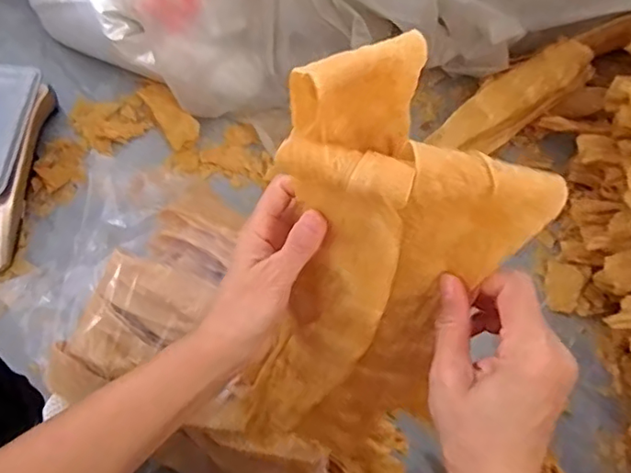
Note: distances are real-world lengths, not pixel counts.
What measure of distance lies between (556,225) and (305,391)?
23.62 inches

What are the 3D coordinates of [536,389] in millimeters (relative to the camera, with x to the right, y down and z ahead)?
(107, 76, 309)

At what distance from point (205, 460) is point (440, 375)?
42.4 centimetres

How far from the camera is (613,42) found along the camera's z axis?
963 millimetres

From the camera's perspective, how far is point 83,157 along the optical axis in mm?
885

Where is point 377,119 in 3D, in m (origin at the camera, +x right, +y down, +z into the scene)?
(0.032, -0.065, 0.311)

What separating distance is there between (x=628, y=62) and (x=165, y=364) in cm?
92.5

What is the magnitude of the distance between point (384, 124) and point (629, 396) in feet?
2.27

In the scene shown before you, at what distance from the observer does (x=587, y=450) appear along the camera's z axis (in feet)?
2.65

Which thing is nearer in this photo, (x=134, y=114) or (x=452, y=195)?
(x=452, y=195)

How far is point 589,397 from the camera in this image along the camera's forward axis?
32.38 inches

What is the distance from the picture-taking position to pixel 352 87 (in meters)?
0.28

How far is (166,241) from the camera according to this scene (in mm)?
708

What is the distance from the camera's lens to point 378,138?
1.061 ft

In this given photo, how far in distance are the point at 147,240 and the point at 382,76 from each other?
1.712 feet

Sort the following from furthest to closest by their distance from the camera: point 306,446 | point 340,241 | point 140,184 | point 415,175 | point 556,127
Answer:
1. point 556,127
2. point 140,184
3. point 306,446
4. point 340,241
5. point 415,175

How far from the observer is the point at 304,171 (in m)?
0.29

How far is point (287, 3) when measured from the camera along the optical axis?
33.84 inches

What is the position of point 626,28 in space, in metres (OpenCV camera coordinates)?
(0.474, -0.328, 0.947)

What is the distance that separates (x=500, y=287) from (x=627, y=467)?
611 mm

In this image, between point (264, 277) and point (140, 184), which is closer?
point (264, 277)

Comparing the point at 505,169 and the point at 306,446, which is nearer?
the point at 505,169

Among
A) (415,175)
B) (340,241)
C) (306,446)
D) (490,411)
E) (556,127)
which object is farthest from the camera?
(556,127)
